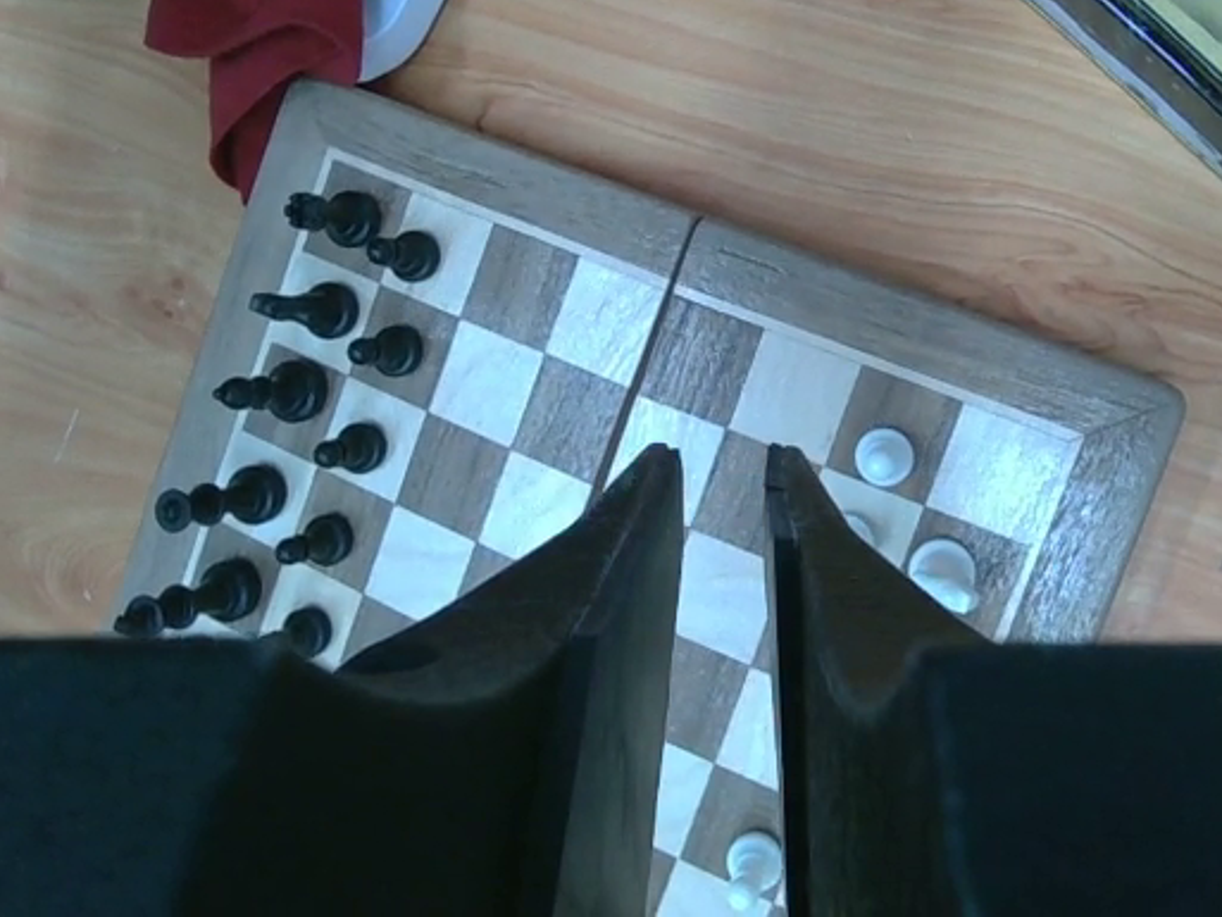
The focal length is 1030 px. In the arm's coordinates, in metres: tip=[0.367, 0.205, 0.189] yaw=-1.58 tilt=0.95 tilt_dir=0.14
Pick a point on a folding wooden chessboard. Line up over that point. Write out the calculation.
Folding wooden chessboard: at (627, 327)
Where the gripper would land: (841, 444)
Error right in the image ~ -0.062 m
Error up in the image ~ 0.033 m
Image right, in the arm's axes = (cos(yaw), sin(yaw)) = (cos(-1.58), sin(-1.58)) = (-0.009, -1.000)
Image up, in the arm's axes = (-sin(yaw), cos(yaw)) = (1.000, -0.009)
Move = error right * image right + error up * image up = -0.062 * (-0.009, -1.000) + 0.033 * (1.000, -0.009) = (0.034, 0.062) m
Target = tip + move = (0.367, 0.205) + (0.034, 0.062) = (0.401, 0.267) m
Length of the move = sqrt(0.034**2 + 0.062**2) = 0.071 m
Already lined up (within 0.02 m)? 0.071 >= 0.02, so no
